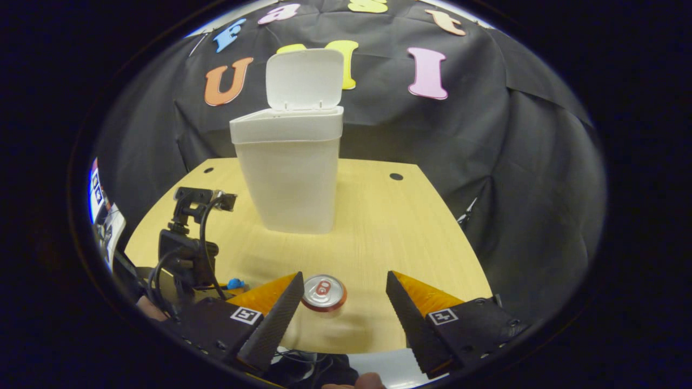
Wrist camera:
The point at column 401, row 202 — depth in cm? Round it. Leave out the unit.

51

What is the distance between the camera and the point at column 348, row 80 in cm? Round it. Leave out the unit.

50

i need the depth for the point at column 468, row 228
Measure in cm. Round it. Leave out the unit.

96

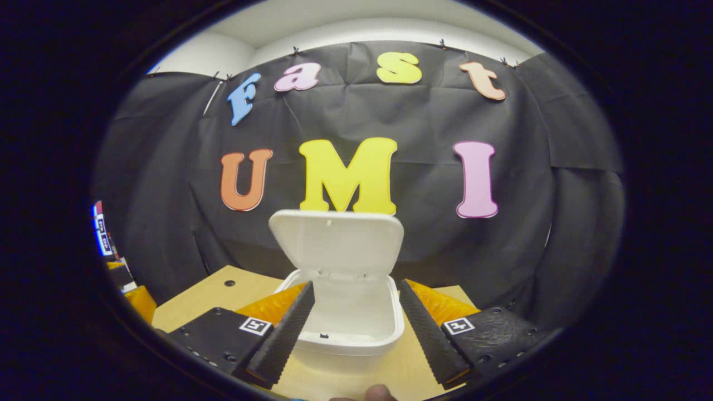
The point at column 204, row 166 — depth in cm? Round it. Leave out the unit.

66

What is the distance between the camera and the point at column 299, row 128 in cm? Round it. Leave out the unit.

59

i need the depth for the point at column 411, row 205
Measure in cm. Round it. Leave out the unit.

57

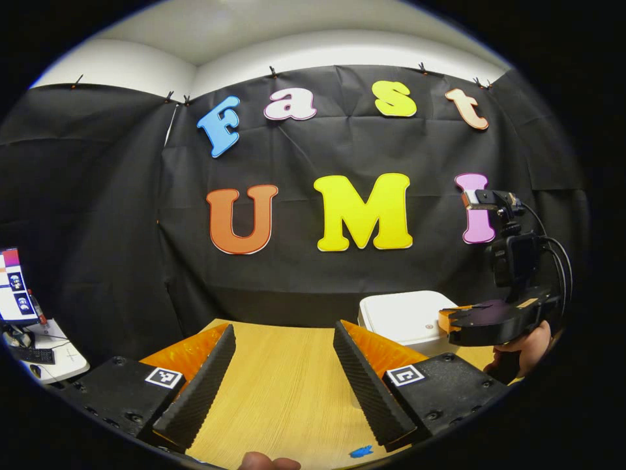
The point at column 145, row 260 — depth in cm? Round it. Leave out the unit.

66

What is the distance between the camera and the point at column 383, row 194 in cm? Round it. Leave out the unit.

74

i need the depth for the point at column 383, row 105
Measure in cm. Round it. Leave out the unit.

74

